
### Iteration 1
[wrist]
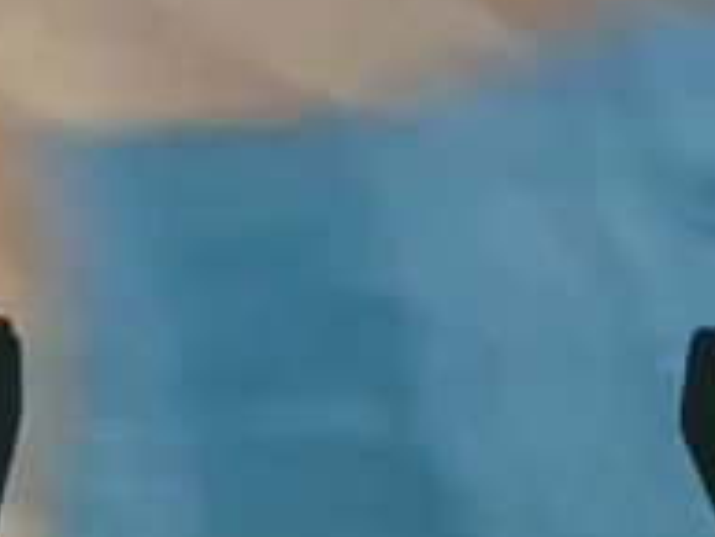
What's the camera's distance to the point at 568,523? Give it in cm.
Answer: 27.3 centimetres
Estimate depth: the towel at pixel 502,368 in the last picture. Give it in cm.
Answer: 28.2 centimetres
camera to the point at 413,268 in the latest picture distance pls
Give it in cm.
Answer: 29.1 centimetres

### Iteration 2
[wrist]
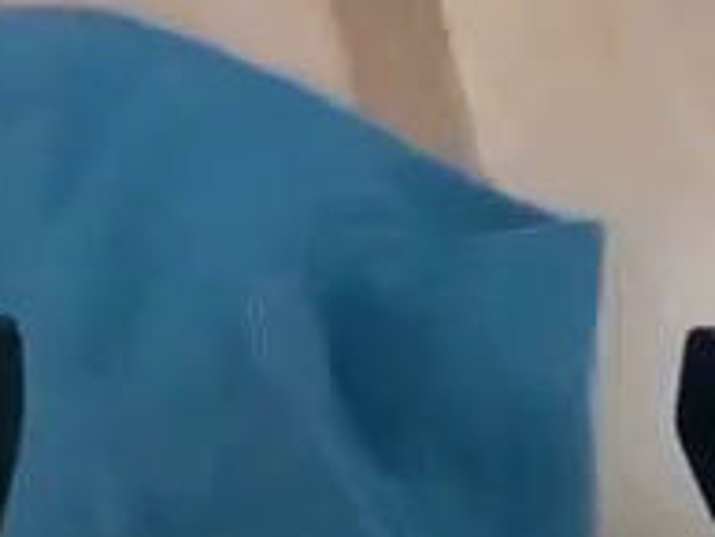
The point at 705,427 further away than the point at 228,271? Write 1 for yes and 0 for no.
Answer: 0

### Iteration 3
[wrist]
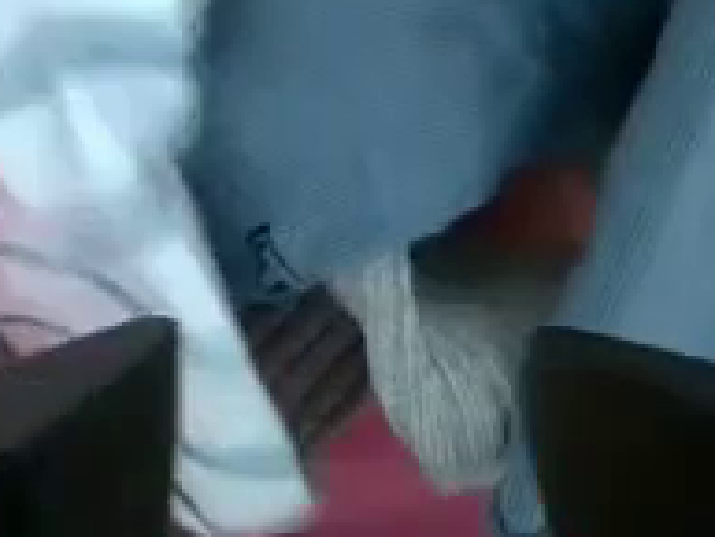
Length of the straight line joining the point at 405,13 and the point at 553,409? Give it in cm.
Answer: 6.5 centimetres
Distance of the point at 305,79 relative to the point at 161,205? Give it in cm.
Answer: 2.4 centimetres
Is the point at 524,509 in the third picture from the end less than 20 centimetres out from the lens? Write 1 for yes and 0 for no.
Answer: 0
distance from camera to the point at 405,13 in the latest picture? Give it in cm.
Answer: 14.8 centimetres
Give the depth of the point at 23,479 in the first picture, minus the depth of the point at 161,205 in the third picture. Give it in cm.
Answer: 16.9 centimetres
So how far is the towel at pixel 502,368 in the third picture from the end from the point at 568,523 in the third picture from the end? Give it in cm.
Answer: 3.6 centimetres
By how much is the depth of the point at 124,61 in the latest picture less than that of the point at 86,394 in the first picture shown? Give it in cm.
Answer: 17.2 centimetres
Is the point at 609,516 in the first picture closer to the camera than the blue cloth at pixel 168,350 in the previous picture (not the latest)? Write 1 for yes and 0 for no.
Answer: 0
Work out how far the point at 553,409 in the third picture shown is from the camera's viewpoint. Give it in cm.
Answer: 10.0 centimetres
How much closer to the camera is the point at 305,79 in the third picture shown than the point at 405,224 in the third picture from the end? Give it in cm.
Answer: 14.8 centimetres
